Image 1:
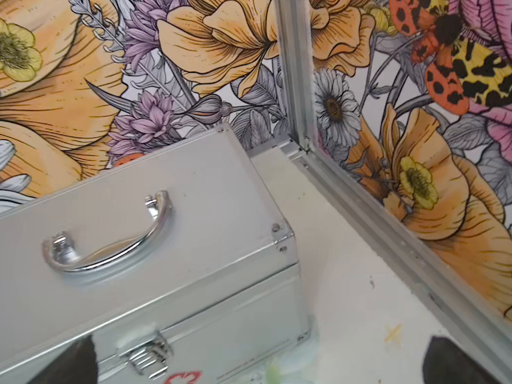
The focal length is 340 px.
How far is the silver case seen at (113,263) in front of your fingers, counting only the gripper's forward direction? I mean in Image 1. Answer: 12.0 centimetres
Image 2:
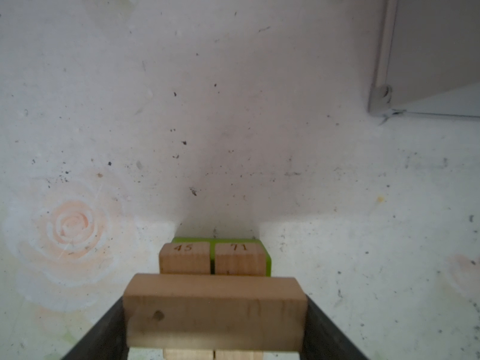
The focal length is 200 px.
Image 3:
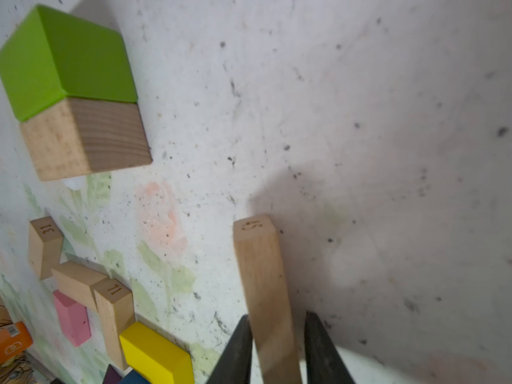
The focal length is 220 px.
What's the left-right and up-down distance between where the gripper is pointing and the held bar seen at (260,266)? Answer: left: 0.6 centimetres, then up: 3.5 centimetres
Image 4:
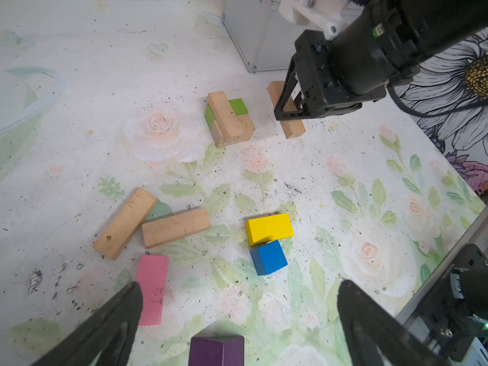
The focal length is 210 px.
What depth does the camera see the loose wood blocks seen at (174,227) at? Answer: 24.1 centimetres
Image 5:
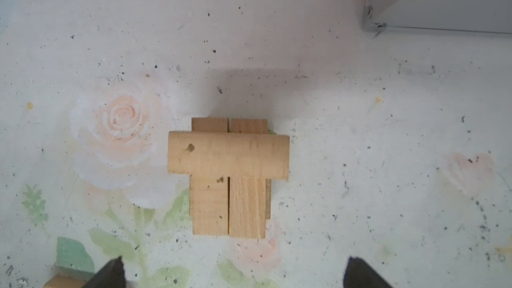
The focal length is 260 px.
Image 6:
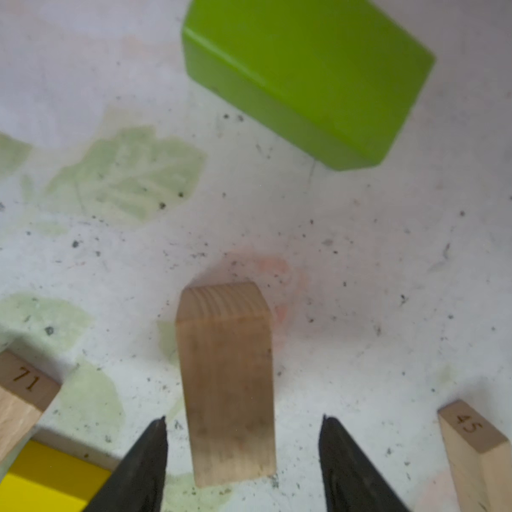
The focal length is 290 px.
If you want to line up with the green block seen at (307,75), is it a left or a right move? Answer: right
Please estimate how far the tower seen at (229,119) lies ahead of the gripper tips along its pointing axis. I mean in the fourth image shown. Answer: 23.5 centimetres
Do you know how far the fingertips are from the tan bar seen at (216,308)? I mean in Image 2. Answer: 1.3 centimetres
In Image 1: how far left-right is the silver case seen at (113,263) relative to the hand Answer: left: 10.1 centimetres
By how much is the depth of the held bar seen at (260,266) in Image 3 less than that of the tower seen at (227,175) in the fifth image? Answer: 8.7 centimetres
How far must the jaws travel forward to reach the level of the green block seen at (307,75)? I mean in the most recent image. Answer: 2.3 centimetres
